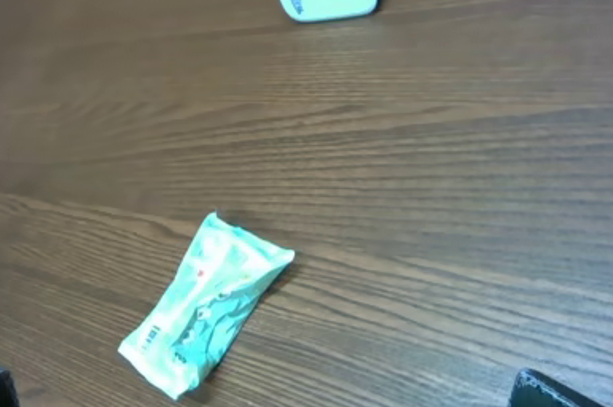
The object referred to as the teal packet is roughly 0.125 m long.
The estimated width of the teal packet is 0.056 m.
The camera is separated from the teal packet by 0.346 m.
